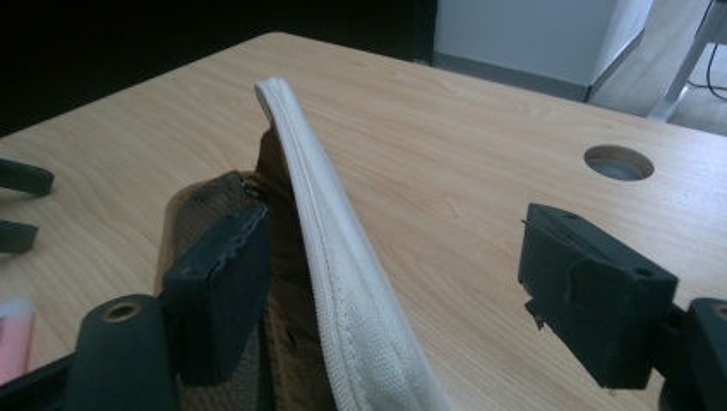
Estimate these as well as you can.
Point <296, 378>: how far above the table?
It's 1.1 in up.
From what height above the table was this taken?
It's 7.6 in up.
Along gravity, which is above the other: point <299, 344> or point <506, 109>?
Point <299, 344> is higher.
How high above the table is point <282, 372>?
Its height is 1.2 in.
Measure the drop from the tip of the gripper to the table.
The tips are 4.4 in up.
